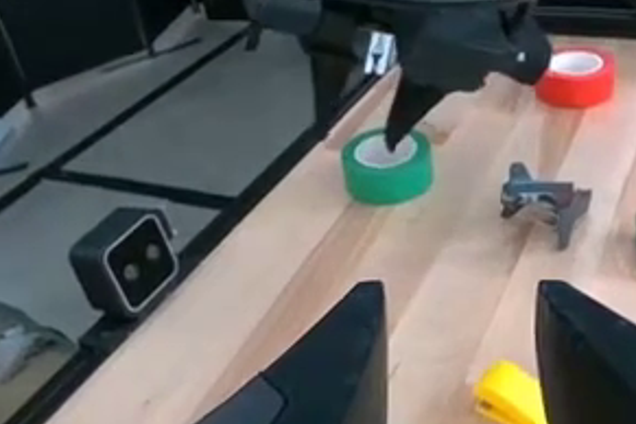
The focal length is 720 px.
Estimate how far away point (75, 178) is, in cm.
230.9
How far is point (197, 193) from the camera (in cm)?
213.6
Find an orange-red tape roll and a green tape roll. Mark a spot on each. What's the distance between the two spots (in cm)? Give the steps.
Orange-red tape roll: pixel (575, 84), depth ≈ 54.4 cm
Green tape roll: pixel (385, 173), depth ≈ 46.2 cm
Difference across the image ≈ 15.9 cm
Depth difference = 54.4 - 46.2 = 8.2 cm
Straight-line distance = √(difference across the image² + depth difference²) = √(15.9² + 8.2²) = 17.9 cm
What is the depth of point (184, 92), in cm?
275.0
